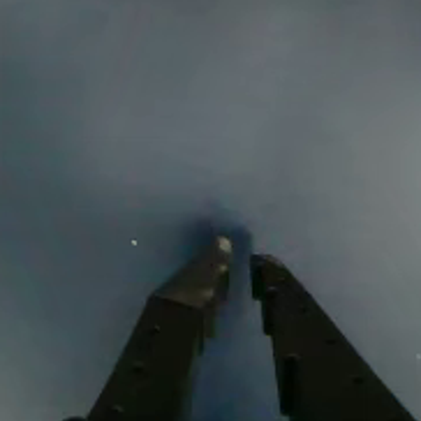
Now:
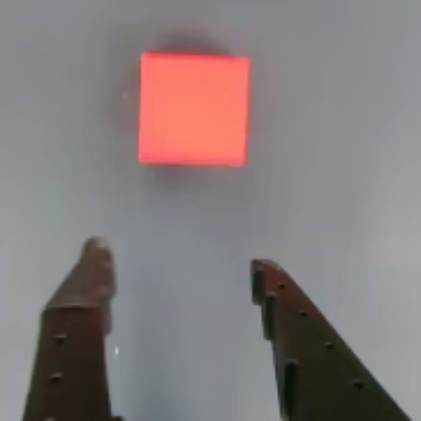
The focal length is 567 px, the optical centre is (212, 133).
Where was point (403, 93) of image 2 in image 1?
out of view
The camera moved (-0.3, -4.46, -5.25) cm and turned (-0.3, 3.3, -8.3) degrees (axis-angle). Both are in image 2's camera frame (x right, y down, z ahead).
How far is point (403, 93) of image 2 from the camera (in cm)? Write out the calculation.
In image 1: out of view, so can't triangulate
Depth by eye ≈ 21.1 cm
